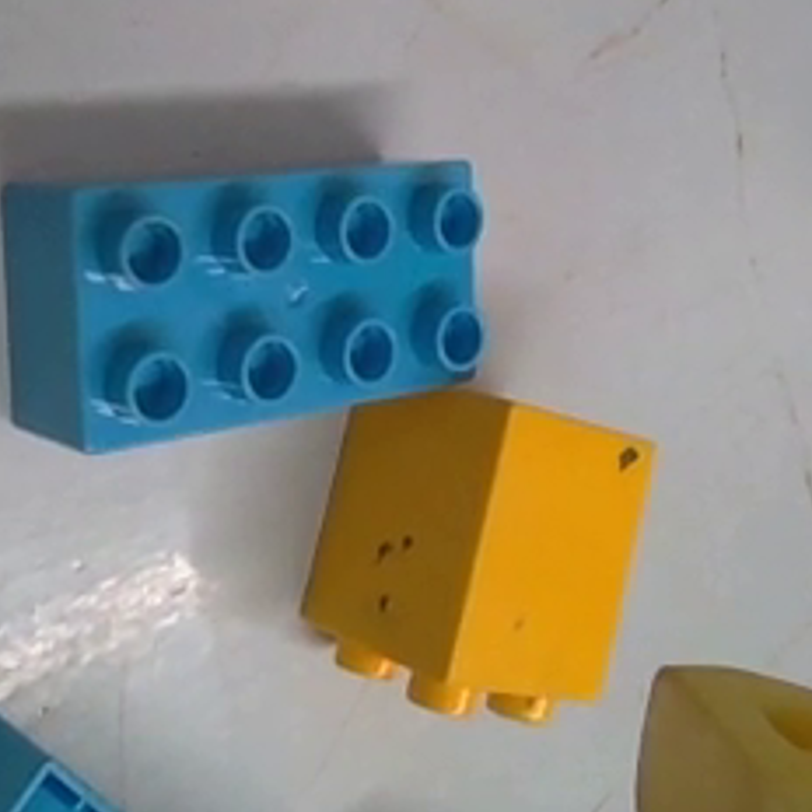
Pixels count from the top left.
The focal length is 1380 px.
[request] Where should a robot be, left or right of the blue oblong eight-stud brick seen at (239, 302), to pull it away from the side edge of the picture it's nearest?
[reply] right
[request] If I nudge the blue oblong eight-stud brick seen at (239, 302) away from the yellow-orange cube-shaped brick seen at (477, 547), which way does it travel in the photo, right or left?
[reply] left
